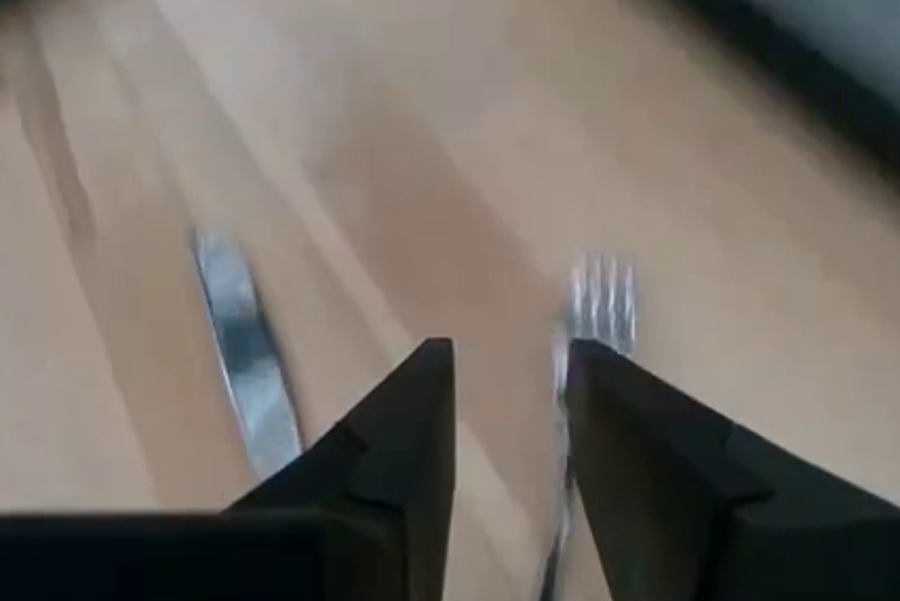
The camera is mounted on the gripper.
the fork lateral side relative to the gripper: right
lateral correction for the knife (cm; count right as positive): -7.8
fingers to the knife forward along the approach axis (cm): 10.8
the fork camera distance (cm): 21.2
